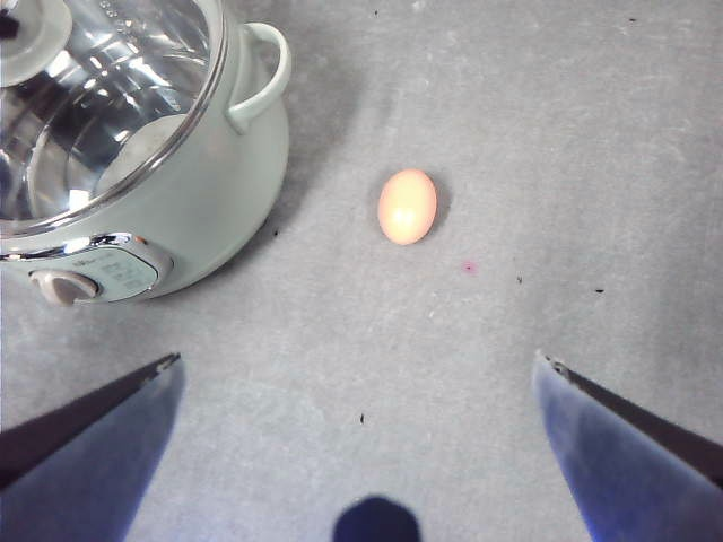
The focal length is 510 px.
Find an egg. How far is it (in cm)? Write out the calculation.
Location: (408, 200)
Opposite edges: (407, 169), (407, 244)
Span in pixels = 244 - 169 = 75 px
Actual span: about 5.5 cm
Depth = focal length * actual span / span in pixels = 510 * 5.5 / 75 = 37.4 cm
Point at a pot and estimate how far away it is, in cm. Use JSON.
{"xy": [144, 140], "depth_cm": 45.0}
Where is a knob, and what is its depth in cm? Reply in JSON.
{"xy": [61, 287], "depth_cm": 32.6}
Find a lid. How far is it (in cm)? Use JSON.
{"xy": [109, 79], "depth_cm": 41.5}
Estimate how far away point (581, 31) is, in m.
0.434
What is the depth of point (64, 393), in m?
0.398
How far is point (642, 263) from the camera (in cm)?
35.5
